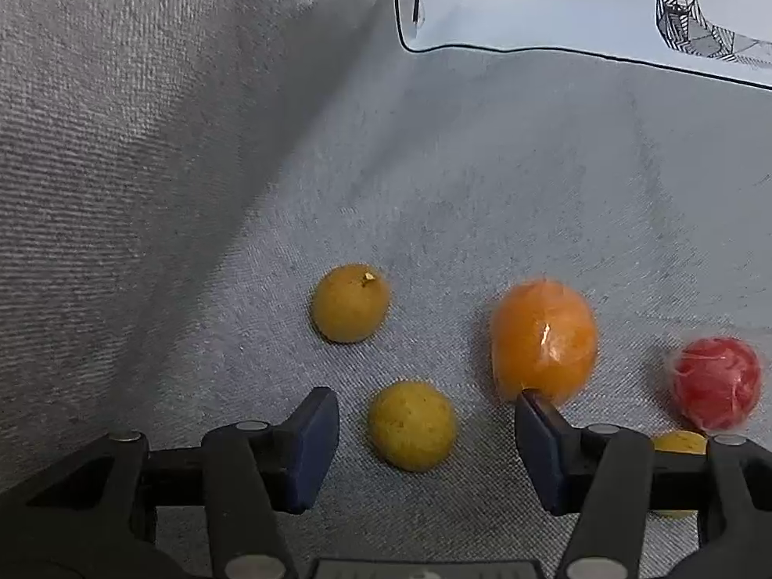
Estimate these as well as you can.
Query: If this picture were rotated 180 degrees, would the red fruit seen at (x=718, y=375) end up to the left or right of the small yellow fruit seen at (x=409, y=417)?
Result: Left.
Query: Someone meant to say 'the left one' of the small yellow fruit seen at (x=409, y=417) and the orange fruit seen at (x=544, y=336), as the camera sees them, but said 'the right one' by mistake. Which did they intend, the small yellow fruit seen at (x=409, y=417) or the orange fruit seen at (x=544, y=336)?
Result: The small yellow fruit.
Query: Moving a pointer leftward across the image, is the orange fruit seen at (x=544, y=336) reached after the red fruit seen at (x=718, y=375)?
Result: Yes.
